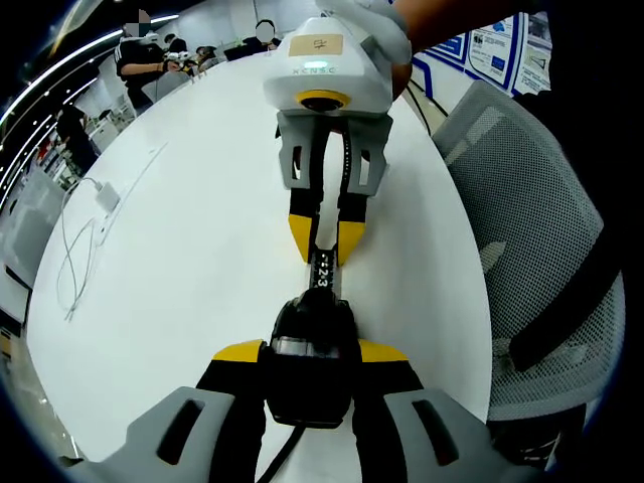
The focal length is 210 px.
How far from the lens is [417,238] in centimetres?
21.4

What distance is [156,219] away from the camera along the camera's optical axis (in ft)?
0.812

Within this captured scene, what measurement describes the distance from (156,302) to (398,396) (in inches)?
9.71

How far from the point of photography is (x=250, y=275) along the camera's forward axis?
0.199m

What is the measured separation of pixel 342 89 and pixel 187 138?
45.1cm

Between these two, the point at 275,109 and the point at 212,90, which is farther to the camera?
the point at 212,90

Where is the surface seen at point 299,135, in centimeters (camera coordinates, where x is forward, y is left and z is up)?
(14.8, 1.4, 8.4)

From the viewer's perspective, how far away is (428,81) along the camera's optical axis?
2126 mm

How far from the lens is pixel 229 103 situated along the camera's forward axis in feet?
1.485

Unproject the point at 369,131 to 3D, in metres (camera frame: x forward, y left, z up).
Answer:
(0.134, -0.038, 0.082)

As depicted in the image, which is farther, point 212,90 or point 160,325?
point 212,90

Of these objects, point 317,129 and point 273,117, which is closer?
point 317,129

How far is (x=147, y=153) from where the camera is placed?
37.2cm

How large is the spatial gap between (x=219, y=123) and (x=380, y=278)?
45.2cm

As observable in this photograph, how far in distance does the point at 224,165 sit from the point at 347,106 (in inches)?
10.09

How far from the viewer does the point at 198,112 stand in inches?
17.92

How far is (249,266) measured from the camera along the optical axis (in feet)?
0.670
